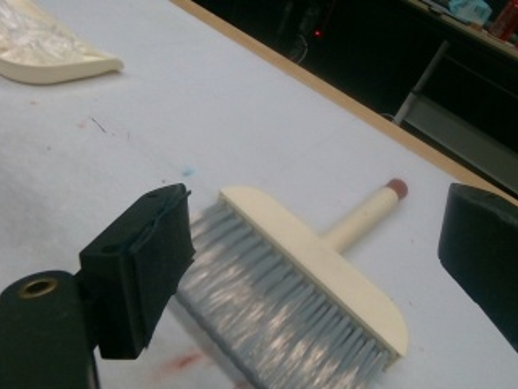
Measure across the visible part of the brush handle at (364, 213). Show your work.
Real size: about 2.1 cm
Endpoints: (358, 204), (374, 225)
Size in the image = sqrt((374 - 358)^2 + (225 - 204)^2) = 26 px
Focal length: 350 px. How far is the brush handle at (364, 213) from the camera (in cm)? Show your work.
Depth = focal length * real size / size in the image = 350 * 2.1 / 26 = 28.3 cm
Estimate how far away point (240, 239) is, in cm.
23.4
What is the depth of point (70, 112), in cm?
29.1
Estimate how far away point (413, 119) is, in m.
1.653
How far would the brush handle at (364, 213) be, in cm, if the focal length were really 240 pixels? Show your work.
Depth = focal length * real size / size in the image = 240 * 2.1 / 26 = 19.4 cm
